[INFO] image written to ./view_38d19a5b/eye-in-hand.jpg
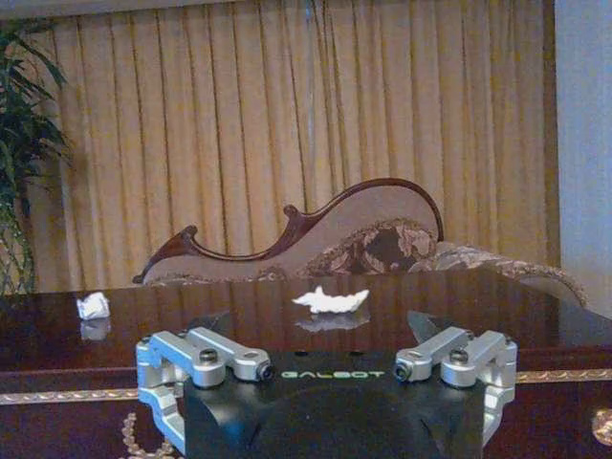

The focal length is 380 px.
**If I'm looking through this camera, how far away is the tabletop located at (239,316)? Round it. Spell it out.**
two feet

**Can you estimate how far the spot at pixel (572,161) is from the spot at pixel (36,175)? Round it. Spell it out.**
ten feet

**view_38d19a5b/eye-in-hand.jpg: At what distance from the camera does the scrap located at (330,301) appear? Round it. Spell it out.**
two feet

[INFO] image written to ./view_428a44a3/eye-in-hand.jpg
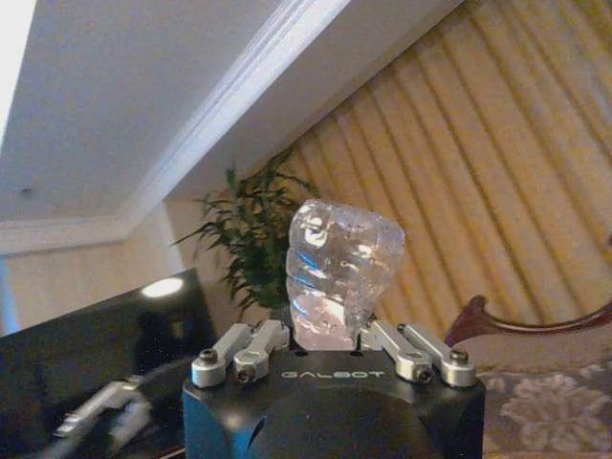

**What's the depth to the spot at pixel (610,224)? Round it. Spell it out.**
six feet

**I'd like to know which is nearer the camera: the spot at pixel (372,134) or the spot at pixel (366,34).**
the spot at pixel (366,34)

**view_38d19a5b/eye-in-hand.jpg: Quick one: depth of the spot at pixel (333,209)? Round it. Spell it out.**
seven feet

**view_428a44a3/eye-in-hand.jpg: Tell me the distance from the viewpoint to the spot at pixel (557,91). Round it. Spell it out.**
six feet

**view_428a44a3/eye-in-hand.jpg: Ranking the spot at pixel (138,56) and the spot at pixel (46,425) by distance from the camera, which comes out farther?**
the spot at pixel (46,425)

